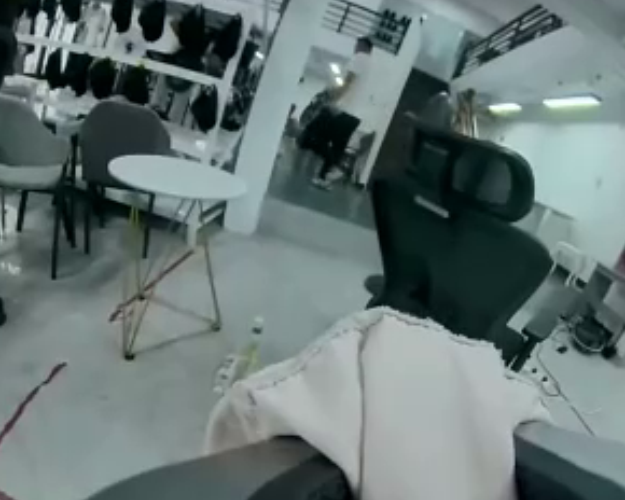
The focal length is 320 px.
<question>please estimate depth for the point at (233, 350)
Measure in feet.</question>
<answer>5</answer>
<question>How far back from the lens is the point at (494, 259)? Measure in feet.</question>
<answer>2</answer>
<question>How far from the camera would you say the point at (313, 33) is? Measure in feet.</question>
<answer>7</answer>
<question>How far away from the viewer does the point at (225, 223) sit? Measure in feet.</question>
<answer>9</answer>
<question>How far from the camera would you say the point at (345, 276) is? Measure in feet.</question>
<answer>8</answer>
